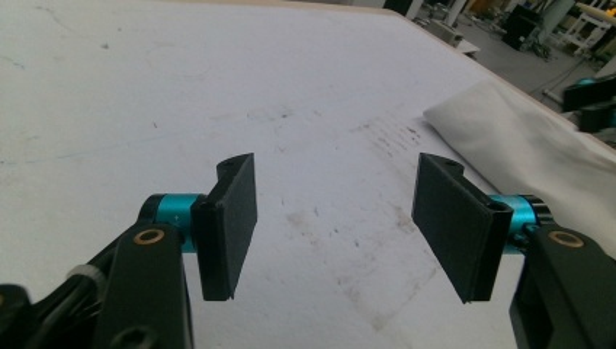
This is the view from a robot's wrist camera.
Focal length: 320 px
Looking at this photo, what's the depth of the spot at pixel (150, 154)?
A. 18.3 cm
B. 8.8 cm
A

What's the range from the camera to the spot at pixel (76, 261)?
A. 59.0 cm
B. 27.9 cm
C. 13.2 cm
C

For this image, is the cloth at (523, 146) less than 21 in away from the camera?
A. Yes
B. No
A

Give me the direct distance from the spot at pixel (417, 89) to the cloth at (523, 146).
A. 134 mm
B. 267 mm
A

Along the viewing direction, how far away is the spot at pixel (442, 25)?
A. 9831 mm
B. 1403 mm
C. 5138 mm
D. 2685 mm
D

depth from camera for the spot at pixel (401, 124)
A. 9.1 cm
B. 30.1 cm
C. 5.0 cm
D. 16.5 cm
B

